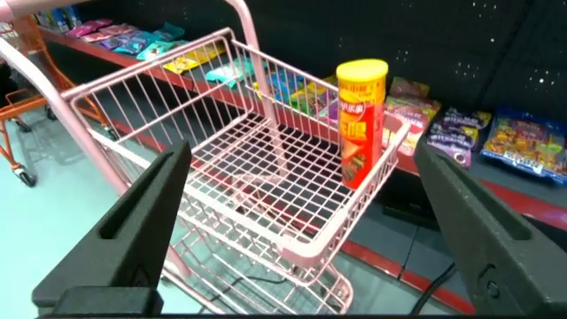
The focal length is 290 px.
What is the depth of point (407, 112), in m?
0.79
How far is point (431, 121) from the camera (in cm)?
80.8
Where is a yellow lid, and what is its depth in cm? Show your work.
Position in the image: (365, 70)
Opposite edges: (337, 70), (387, 70)
Size in the image = 387 − 337 = 50 px
Actual size ≈ 6.7 cm
Distance = focal length × actual size / size in the image = 290 × 6.7 / 50 = 38.9 cm
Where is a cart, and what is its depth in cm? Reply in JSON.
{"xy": [19, 31], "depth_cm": 142.7}
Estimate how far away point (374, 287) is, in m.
0.99
